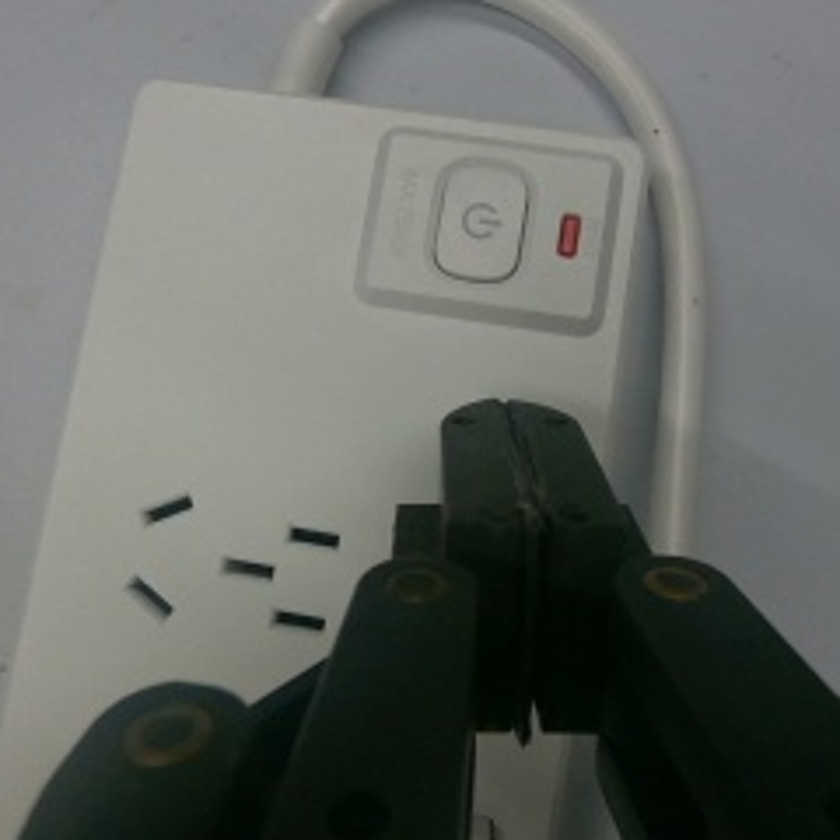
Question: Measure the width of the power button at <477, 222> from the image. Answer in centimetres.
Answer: 1.4 centimetres

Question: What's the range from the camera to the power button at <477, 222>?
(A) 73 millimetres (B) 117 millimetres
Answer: B

